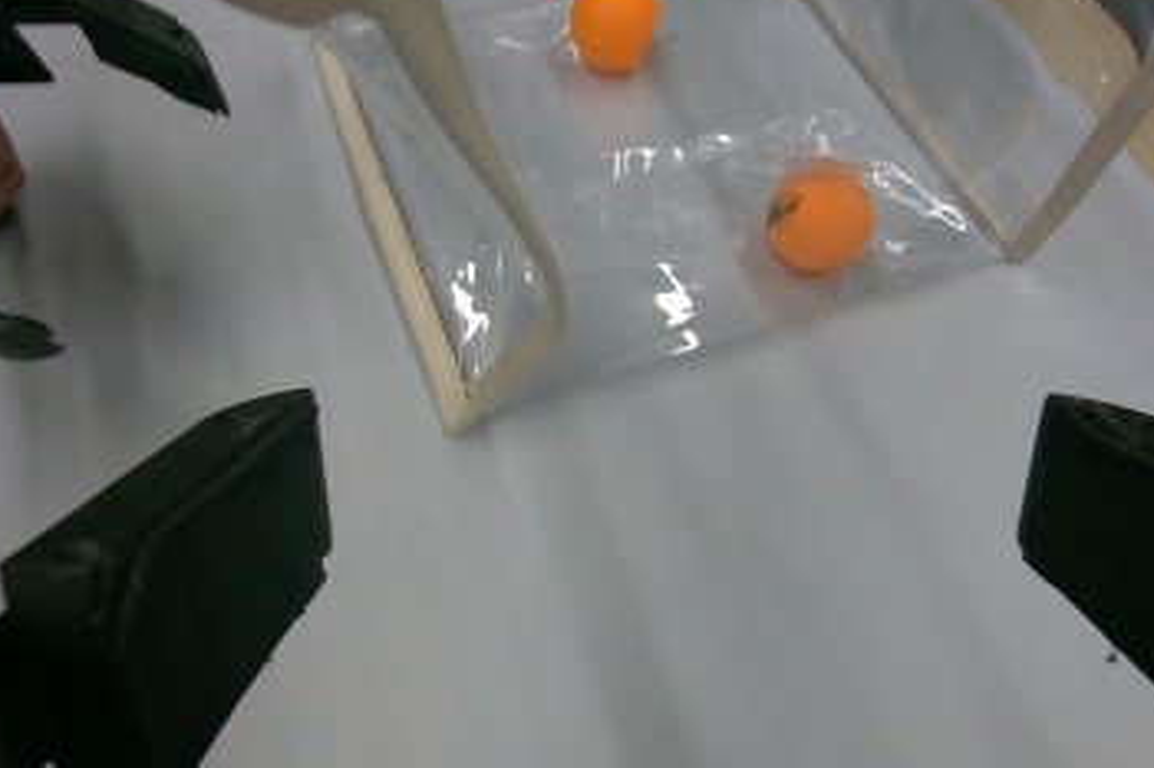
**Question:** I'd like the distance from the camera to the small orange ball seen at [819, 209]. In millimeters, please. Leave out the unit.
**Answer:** 267

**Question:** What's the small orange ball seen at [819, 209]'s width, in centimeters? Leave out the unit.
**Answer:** 3.8

